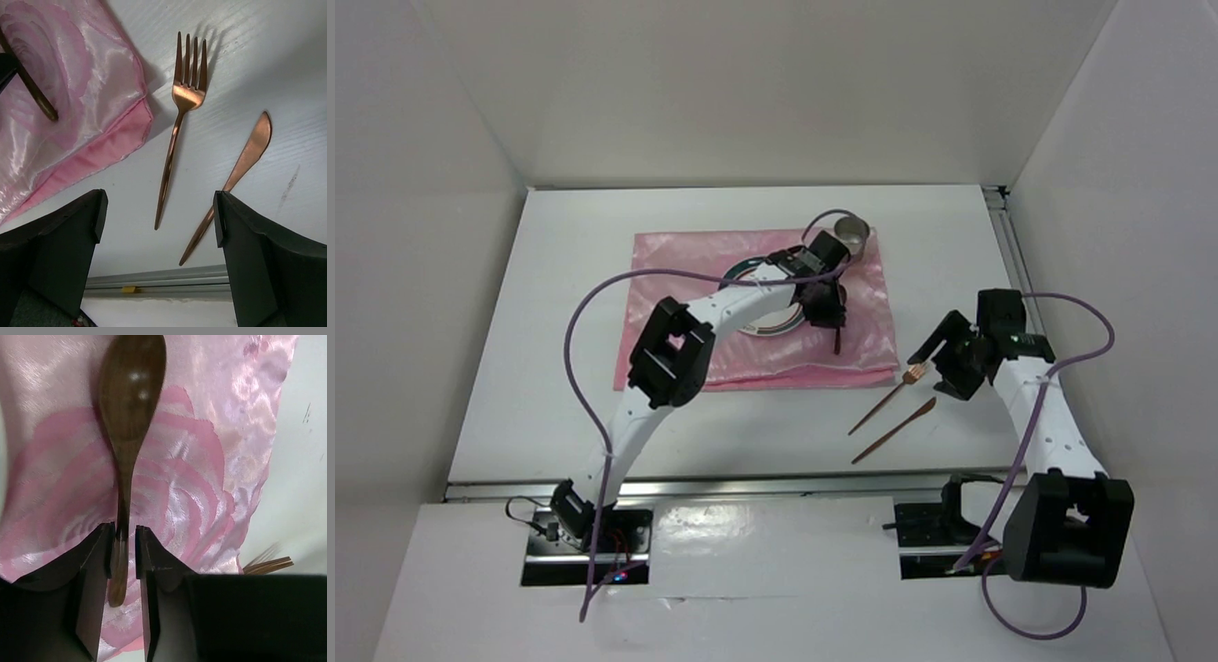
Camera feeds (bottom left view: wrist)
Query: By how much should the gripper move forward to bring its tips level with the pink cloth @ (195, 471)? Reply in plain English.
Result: The fingertips would draw level with the pink cloth @ (195, 471) after a forward move of 0.03 m.
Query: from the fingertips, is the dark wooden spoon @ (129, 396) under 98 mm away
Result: yes
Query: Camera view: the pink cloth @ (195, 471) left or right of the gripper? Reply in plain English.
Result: For alignment with the pink cloth @ (195, 471), the direction of travel is right.
